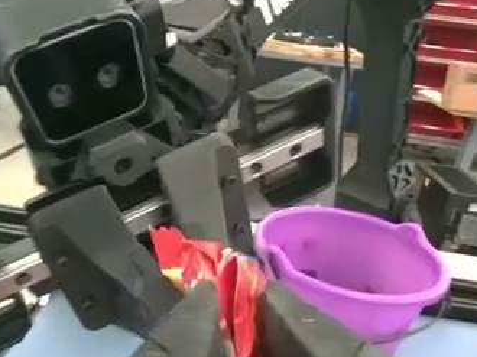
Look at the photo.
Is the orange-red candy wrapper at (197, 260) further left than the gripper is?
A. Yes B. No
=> A. Yes
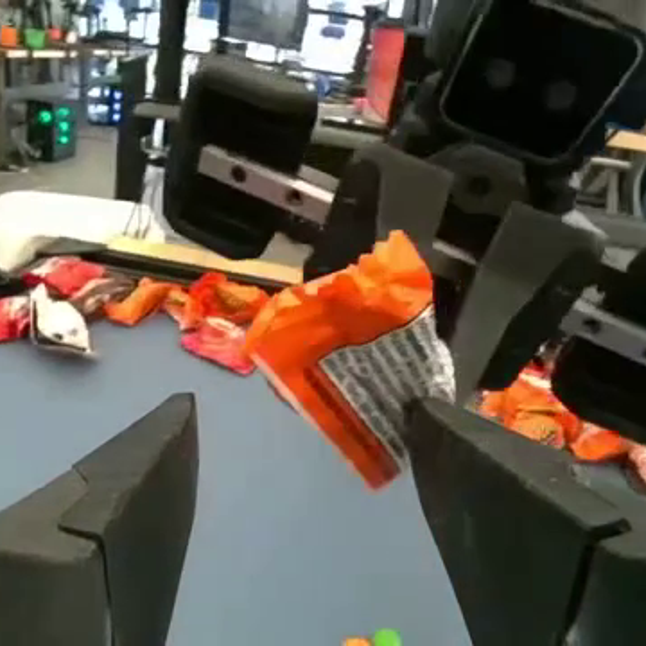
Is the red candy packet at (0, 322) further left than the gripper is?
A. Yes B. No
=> A. Yes
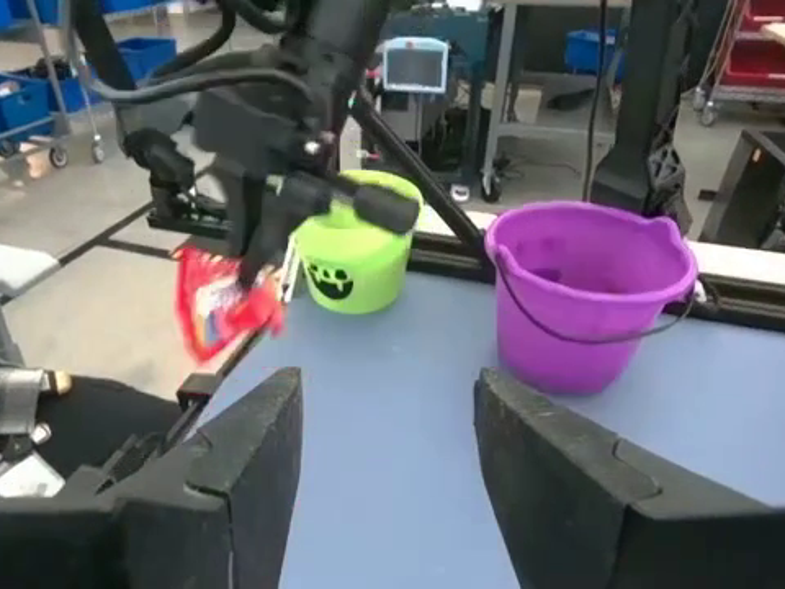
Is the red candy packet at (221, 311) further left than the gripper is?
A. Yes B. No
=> A. Yes
